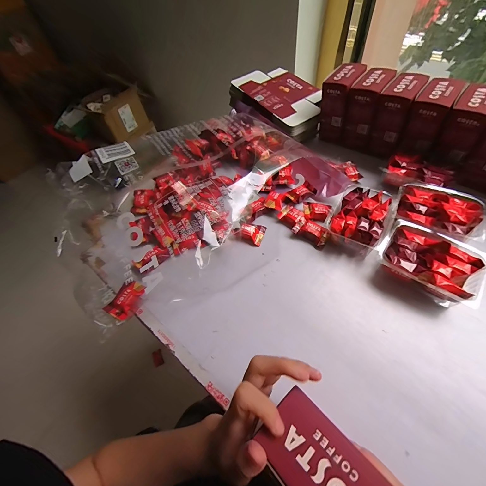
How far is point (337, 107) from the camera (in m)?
0.51
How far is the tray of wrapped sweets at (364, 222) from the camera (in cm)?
41.4
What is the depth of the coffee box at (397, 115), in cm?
48.5
